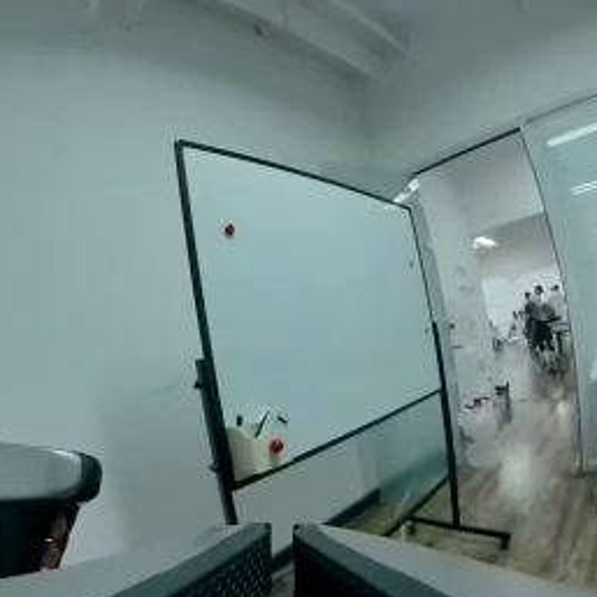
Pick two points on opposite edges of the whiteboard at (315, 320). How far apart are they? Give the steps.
Physical span ~ 87.7 cm
Endpoints: (293, 172), (333, 439)
Apparent span = sqrt((333 - 293)**2 + (439 - 172)**2) = 270 px
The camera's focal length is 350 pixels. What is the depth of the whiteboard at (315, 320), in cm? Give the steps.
Depth = focal length * physical span / apparent span = 350 * 87.7 / 270 = 113.7 cm
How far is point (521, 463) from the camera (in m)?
2.31
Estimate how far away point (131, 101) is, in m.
1.47
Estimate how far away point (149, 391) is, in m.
1.43
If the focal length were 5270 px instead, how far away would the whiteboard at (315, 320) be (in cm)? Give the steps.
Depth = focal length * physical span / apparent span = 5270 * 87.7 / 270 = 1711.8 cm
